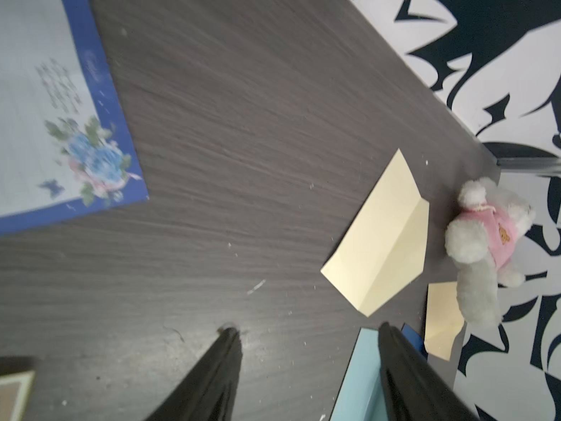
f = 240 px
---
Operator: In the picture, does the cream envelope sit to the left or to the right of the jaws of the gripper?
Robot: Right.
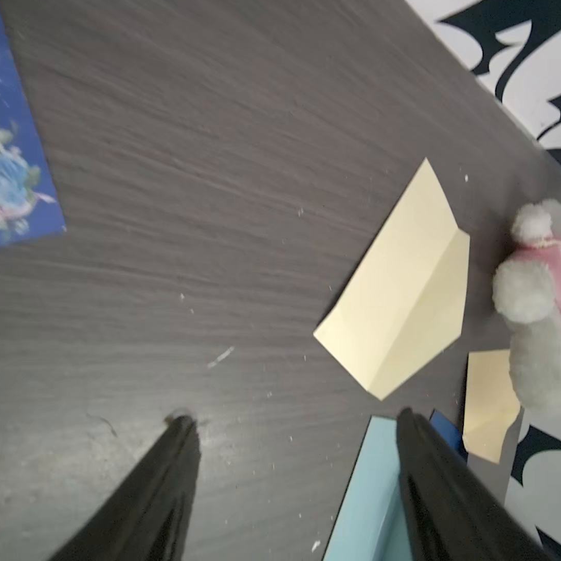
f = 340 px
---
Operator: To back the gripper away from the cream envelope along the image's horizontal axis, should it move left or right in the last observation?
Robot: Left.
